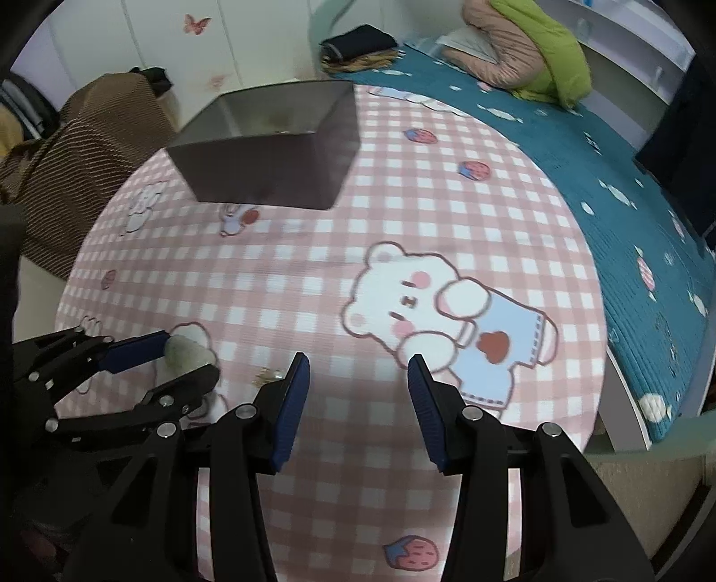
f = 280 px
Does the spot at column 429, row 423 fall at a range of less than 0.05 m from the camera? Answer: No.
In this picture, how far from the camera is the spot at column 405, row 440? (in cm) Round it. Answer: Roughly 13 cm.
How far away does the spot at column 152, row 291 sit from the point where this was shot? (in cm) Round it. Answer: Roughly 18 cm.
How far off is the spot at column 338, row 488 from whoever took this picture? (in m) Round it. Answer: Roughly 0.12 m.
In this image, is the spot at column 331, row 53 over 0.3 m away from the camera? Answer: Yes.
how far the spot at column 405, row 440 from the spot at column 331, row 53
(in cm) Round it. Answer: Roughly 134 cm.
